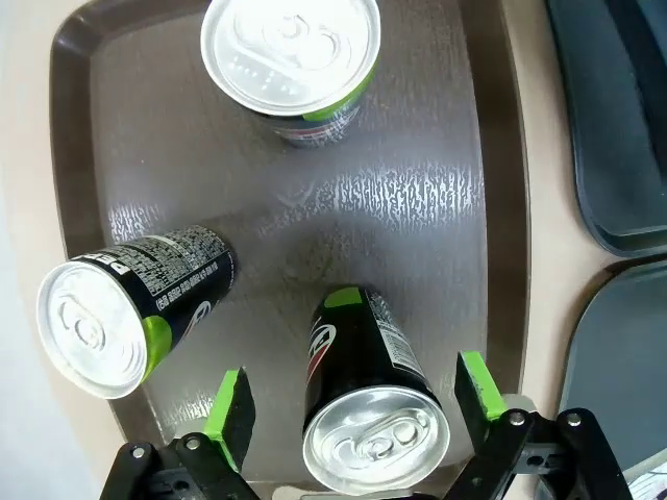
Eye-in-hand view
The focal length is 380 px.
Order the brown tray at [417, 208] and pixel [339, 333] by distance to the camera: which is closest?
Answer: Pixel [339, 333]
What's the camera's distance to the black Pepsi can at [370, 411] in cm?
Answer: 11.6 cm
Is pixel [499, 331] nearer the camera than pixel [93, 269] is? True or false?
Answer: False
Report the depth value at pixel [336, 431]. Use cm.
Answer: 11.6 cm
